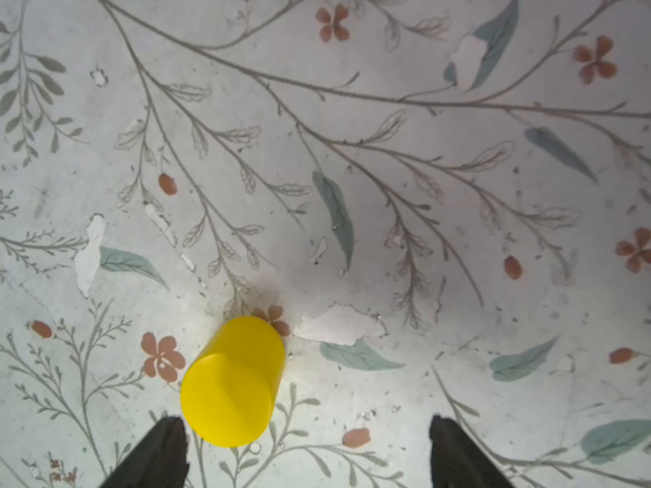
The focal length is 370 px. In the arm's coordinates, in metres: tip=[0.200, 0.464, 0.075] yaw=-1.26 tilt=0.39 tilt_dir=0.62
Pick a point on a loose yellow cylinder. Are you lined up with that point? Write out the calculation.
Loose yellow cylinder: at (232, 382)
Spot straight below the gripper: (319, 353)
Gap right in the image ~ -0.024 m
Gap up in the image ~ 0.004 m
Image right, in the arm's axes = (cos(yaw), sin(yaw)) = (cos(-1.26), sin(-1.26)) = (0.306, -0.952)
Image up, in the arm's axes = (-sin(yaw), cos(yaw)) = (0.952, 0.306)
Move = gap right * image right + gap up * image up = -0.024 * (0.306, -0.952) + 0.004 * (0.952, 0.306) = (-0.004, 0.024) m
New position = tip + move = (0.200, 0.464) + (-0.004, 0.024) = (0.196, 0.488) m
Distance to move = sqrt((-0.004)**2 + 0.024**2) = 0.024 m
Lined up (within 0.02 m)? 0.024 >= 0.02, so no
